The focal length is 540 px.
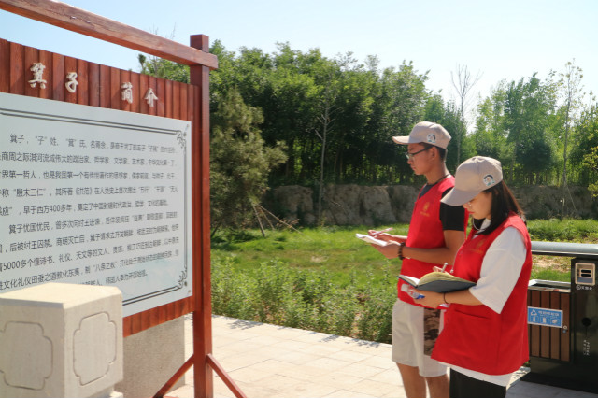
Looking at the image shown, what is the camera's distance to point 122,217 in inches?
122

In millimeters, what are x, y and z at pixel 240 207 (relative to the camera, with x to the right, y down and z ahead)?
(-2097, 319, 19297)

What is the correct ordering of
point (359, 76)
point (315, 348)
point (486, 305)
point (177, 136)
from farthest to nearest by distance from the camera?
1. point (359, 76)
2. point (315, 348)
3. point (177, 136)
4. point (486, 305)

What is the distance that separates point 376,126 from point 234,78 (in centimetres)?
818

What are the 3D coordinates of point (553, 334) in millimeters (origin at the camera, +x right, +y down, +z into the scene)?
(2243, 1198, 4734)

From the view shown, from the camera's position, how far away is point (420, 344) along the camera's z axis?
10.1 ft

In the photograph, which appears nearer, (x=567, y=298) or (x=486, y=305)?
(x=486, y=305)

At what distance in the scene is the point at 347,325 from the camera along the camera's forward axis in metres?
6.64

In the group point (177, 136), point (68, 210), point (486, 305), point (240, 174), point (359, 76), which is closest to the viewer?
point (486, 305)

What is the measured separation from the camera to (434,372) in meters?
3.06

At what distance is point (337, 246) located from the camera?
17391 mm

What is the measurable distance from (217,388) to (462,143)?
110 feet

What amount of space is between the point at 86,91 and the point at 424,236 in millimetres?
2061

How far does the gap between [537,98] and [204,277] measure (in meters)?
34.4

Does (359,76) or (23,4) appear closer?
(23,4)

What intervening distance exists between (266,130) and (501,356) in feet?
84.5

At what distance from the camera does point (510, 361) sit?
2365 millimetres

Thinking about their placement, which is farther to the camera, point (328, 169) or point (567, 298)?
point (328, 169)

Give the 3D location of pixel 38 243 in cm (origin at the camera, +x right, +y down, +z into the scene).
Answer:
(-126, 22, 261)

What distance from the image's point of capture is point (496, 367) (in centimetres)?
235

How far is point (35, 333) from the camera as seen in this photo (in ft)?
5.82

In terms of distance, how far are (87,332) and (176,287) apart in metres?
1.75

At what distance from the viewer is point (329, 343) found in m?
6.02
